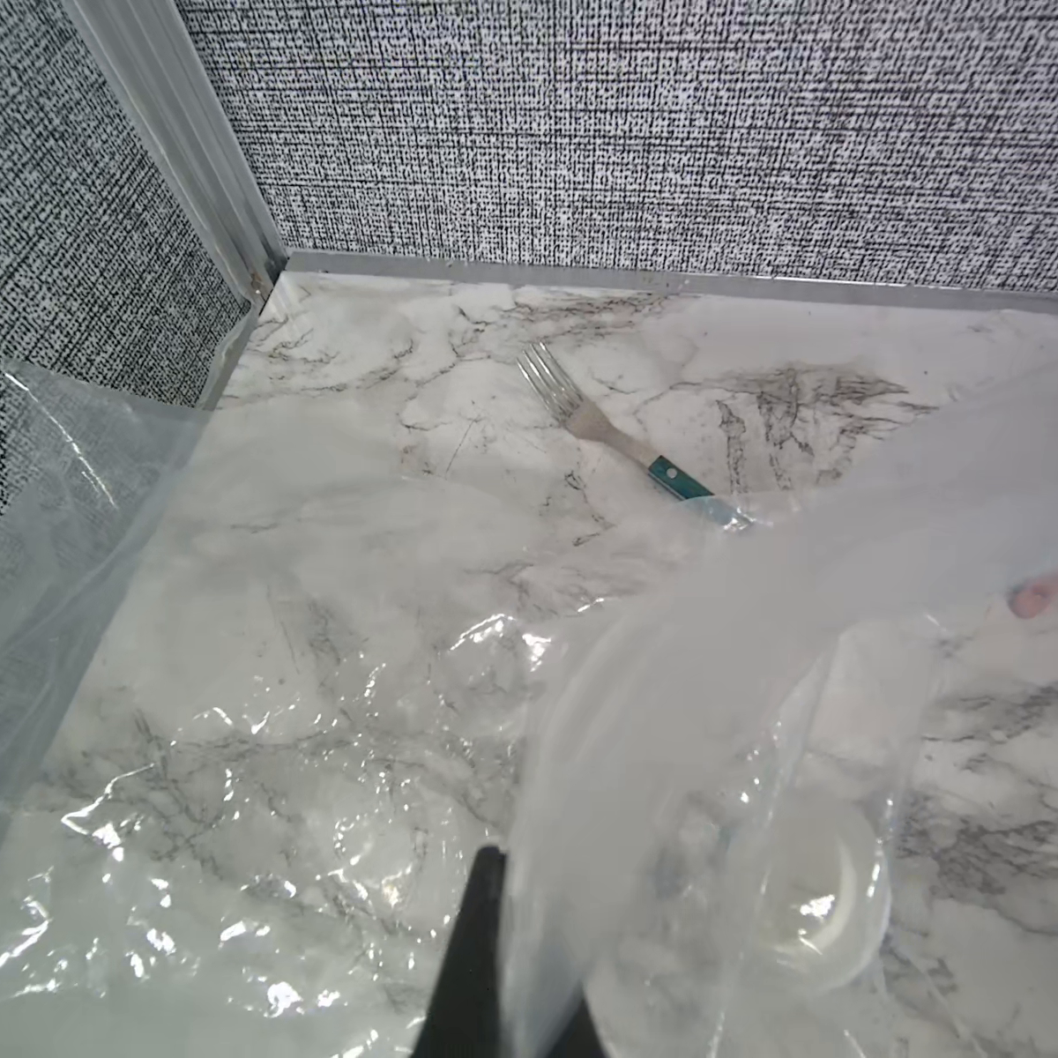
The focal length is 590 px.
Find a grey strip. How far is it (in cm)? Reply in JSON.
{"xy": [138, 41], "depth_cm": 35.3}
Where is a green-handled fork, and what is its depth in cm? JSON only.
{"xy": [574, 409], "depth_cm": 35.8}
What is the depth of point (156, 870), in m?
0.27
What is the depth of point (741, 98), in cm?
33.8
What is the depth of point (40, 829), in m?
0.28
